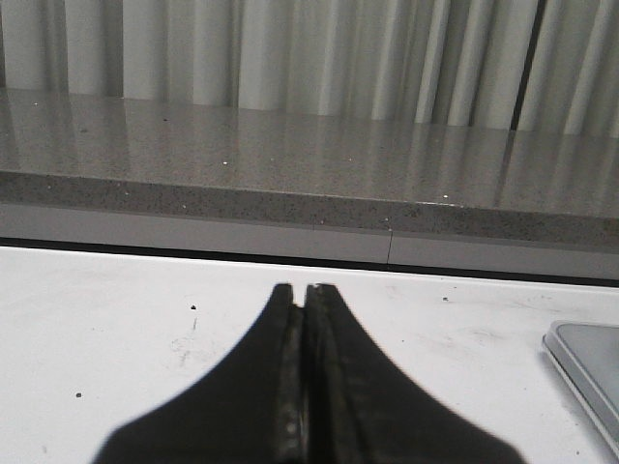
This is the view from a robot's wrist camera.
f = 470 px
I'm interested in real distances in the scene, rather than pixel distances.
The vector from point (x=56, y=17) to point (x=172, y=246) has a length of 31.0 in.
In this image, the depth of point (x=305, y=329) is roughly 4.4 in.
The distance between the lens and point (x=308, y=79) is 45.5 in.
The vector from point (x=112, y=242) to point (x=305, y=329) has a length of 21.3 in.
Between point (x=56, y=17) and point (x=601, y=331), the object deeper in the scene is point (x=56, y=17).
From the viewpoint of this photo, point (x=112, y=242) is 23.4 in away.
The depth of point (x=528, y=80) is 45.0 in.
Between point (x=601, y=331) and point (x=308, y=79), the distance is 34.6 in.
